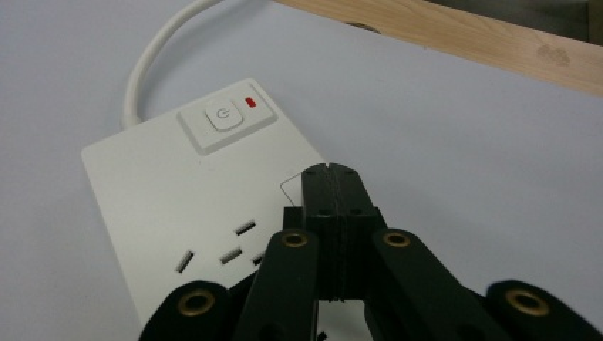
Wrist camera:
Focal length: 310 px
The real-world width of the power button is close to 12 millimeters.
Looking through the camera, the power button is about 135 millimeters away.
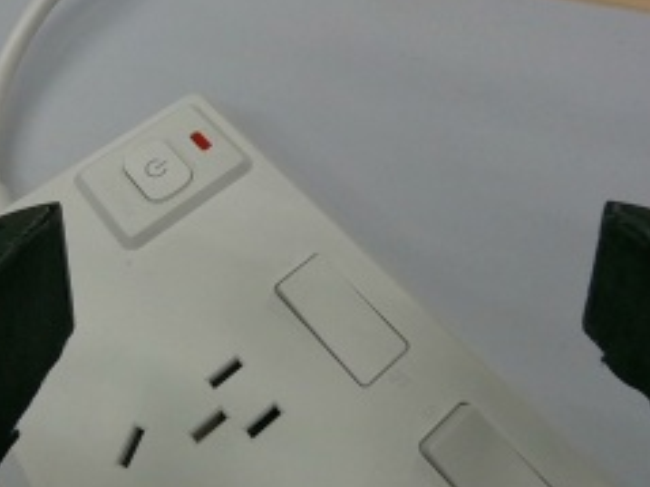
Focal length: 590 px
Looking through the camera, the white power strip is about 120 millimeters away.
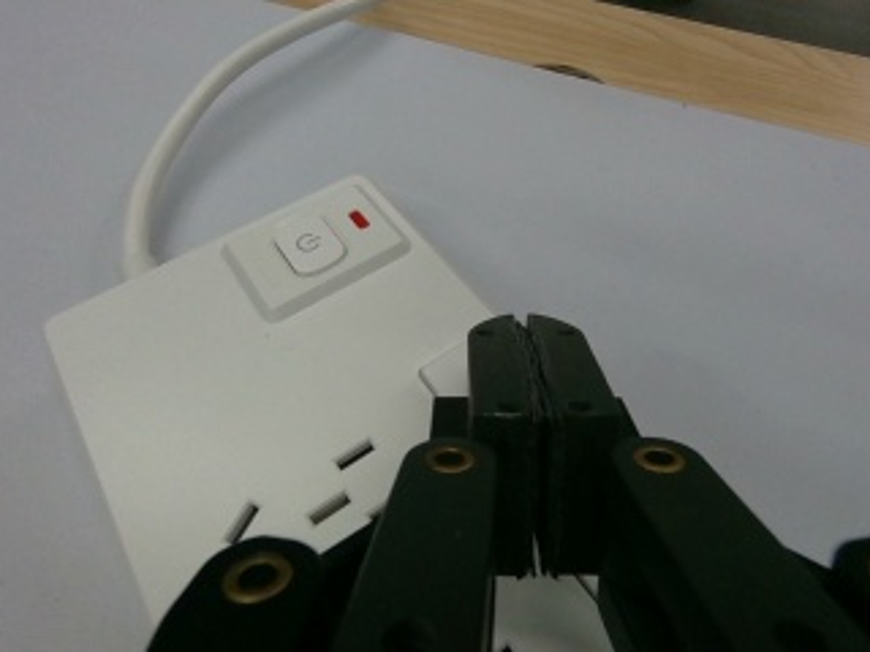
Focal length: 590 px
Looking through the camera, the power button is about 139 millimeters away.
